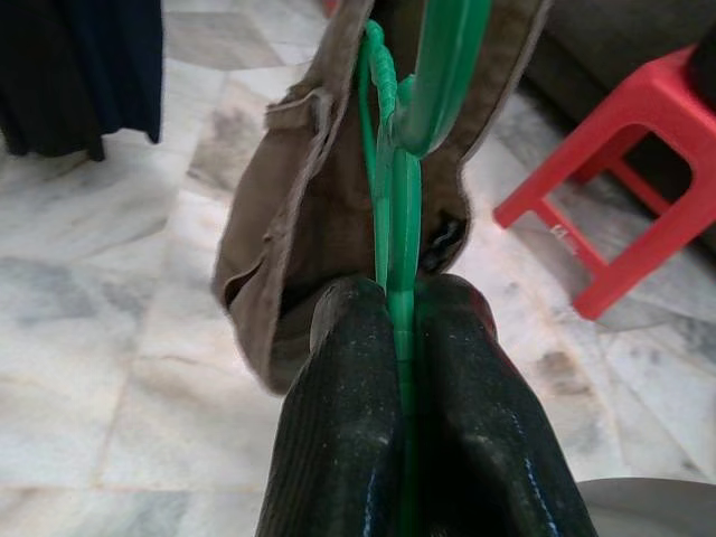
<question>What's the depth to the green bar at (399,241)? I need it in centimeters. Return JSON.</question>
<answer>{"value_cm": 7.7}</answer>
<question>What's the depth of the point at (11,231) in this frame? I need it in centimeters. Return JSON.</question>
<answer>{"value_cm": 81.1}</answer>
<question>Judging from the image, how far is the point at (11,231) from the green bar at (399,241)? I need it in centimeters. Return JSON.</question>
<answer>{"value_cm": 97.9}</answer>
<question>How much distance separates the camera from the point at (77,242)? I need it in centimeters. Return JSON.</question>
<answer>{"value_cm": 82.4}</answer>
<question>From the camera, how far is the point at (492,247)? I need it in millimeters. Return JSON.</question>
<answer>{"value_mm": 1077}</answer>
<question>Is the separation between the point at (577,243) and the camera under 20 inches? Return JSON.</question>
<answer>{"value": false}</answer>
